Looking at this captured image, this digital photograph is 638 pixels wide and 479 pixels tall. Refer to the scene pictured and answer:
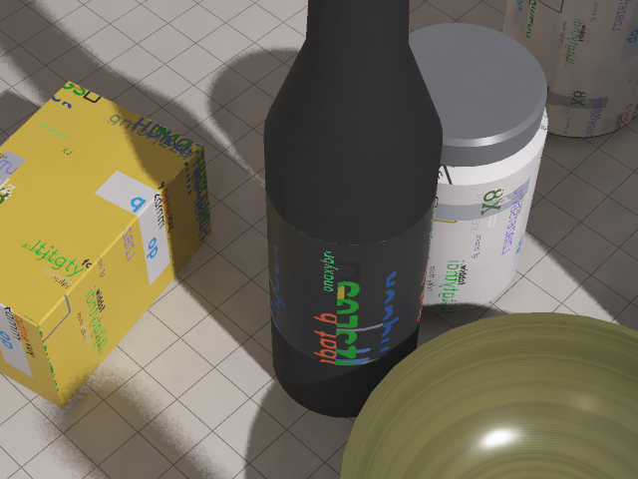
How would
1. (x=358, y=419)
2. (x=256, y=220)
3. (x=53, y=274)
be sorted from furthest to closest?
1. (x=256, y=220)
2. (x=53, y=274)
3. (x=358, y=419)

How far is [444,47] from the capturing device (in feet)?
1.603

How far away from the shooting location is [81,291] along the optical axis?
1.592 feet

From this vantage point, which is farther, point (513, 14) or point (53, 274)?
point (513, 14)

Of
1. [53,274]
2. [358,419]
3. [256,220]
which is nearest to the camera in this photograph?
[358,419]

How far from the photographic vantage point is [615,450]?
0.492 metres

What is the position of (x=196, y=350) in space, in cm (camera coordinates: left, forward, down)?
(5.1, 53.3, 4.7)

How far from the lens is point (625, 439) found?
1.610ft

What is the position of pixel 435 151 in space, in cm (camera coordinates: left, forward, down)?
(-3.8, 41.4, -2.9)

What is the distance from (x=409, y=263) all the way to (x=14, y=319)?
15.1 cm

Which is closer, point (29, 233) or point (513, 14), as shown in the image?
point (29, 233)

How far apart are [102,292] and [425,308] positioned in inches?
5.36

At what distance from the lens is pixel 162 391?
0.521 m

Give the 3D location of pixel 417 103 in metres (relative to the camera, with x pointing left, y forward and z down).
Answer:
(-0.031, 0.399, -0.043)

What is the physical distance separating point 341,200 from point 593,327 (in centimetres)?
13.1

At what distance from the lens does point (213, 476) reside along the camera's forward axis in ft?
1.632

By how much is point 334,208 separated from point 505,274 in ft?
0.492

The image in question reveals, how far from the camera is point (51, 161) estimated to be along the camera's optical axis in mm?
517

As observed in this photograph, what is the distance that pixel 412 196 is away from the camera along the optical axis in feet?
1.357

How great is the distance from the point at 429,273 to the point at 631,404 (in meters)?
0.095

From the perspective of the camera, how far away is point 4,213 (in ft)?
1.641

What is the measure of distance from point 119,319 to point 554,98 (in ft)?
0.737

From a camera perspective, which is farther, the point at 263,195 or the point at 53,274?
the point at 263,195
